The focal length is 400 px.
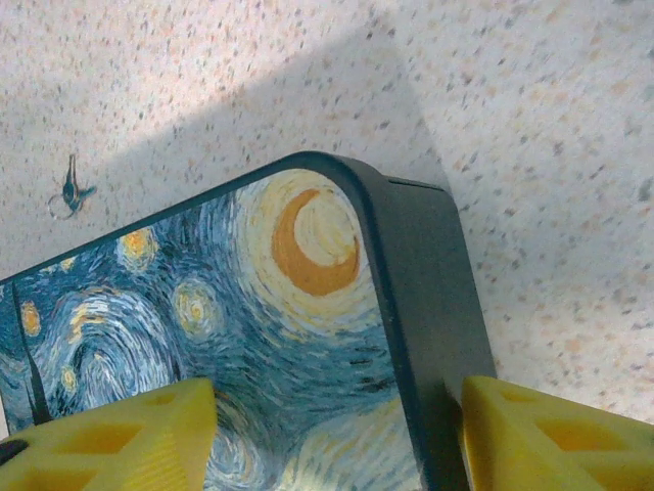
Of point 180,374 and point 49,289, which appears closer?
point 180,374

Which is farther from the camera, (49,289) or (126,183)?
(126,183)

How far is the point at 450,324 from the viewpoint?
95mm

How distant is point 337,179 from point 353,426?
0.150 ft

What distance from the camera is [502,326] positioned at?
132mm

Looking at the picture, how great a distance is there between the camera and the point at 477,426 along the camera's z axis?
81mm

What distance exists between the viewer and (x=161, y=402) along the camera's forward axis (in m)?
0.079

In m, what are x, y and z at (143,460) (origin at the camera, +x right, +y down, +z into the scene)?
(-0.029, 0.033, 0.061)

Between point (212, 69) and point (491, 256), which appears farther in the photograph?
point (212, 69)

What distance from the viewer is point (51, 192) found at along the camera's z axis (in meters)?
0.264

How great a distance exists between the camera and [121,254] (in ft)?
0.348

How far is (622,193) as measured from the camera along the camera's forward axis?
11.2 centimetres

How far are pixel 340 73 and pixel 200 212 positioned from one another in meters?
0.090

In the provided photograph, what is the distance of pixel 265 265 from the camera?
3.20 inches

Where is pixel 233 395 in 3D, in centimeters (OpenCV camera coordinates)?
(-2.1, 3.3, 9.0)

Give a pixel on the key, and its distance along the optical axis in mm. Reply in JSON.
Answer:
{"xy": [72, 189], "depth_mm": 251}

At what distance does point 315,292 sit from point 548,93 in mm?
96

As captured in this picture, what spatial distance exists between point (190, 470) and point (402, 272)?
0.190 feet
